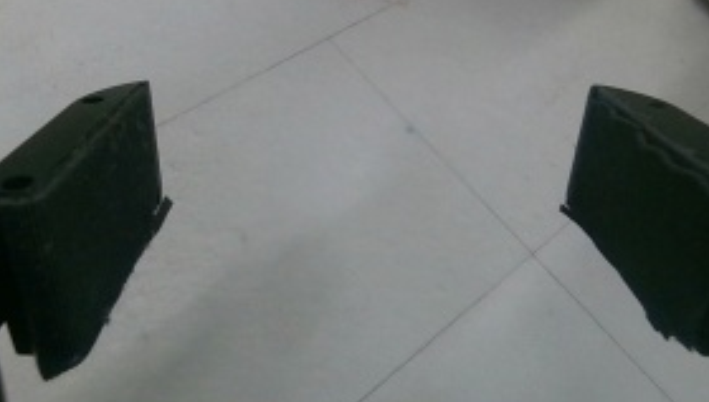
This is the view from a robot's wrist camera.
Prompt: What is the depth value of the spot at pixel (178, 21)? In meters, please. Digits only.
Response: 0.172

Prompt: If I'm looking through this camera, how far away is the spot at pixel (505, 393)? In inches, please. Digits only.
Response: 5.3

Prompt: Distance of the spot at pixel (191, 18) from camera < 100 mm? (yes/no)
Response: no

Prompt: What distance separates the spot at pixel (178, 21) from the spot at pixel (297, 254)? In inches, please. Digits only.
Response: 3.5

